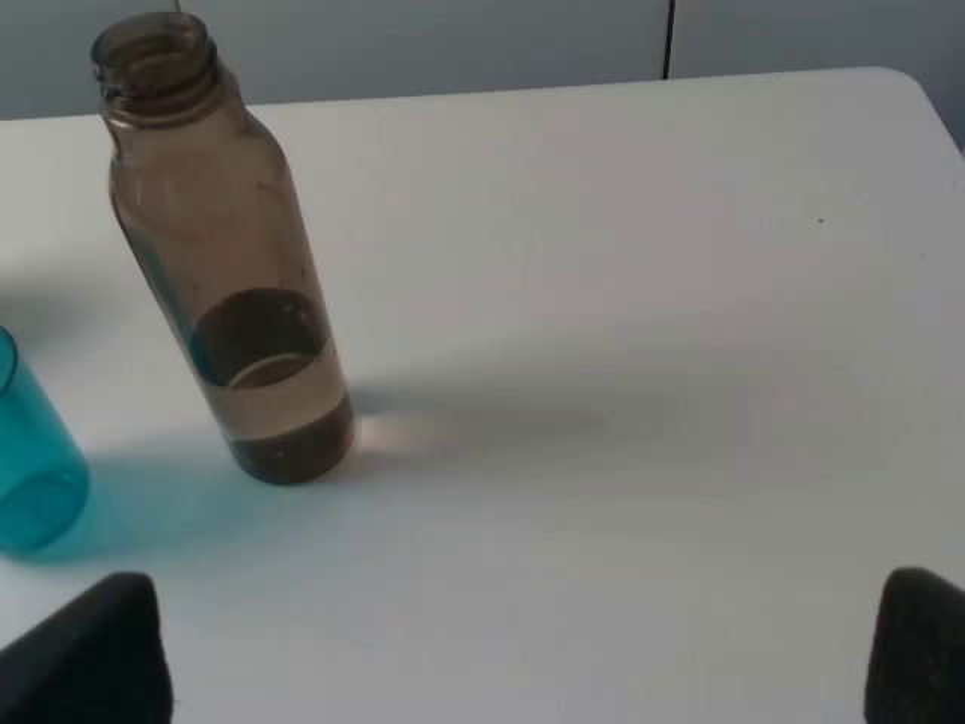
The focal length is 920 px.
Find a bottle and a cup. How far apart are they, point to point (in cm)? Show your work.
Bottle: pixel (202, 189), depth ≈ 31.7 cm
Cup: pixel (45, 481), depth ≈ 40.3 cm
Gap across the image ≈ 14.6 cm
Depth gap = 40.3 − 31.7 = 8.6 cm
Distance = √(gap across the image² + depth gap²) = √(14.6² + 8.6²) = 16.9 cm
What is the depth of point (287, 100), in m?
0.775
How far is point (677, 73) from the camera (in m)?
0.748
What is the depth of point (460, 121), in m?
0.618
